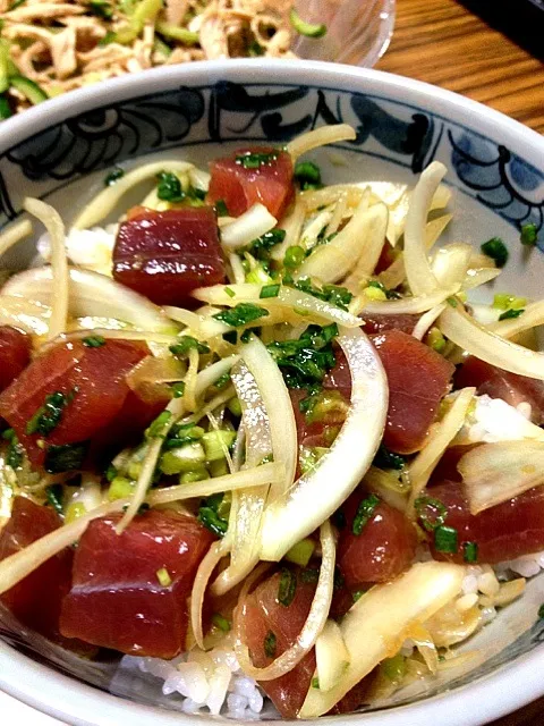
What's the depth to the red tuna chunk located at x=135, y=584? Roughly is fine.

204 mm.

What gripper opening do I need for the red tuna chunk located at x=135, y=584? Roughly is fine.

25 mm.

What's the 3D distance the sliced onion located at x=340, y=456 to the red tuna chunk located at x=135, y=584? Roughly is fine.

46 mm.

